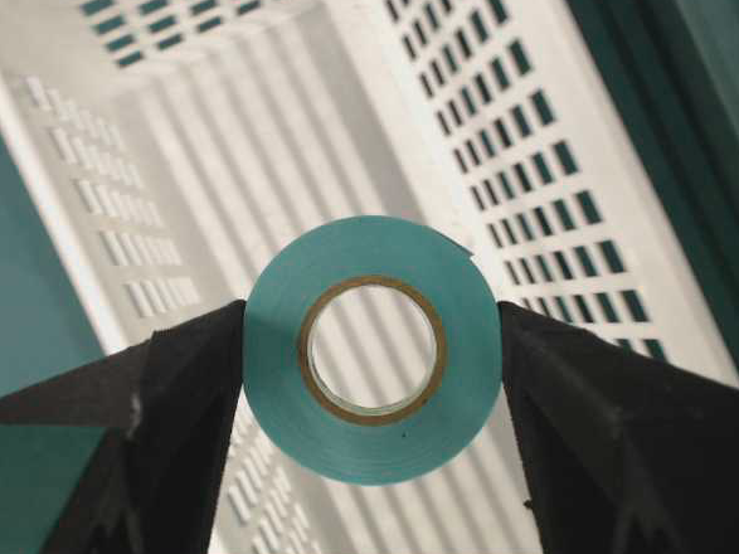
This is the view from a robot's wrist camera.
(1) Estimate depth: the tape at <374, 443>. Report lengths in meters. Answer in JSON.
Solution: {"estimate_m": 0.156}
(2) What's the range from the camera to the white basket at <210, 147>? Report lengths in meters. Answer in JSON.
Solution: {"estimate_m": 0.321}
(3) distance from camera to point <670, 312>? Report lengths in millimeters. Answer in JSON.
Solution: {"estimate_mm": 220}
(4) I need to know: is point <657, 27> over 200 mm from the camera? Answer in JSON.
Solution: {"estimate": true}
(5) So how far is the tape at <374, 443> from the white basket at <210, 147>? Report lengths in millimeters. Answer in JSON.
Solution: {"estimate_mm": 195}
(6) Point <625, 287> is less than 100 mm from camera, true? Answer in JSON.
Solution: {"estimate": false}
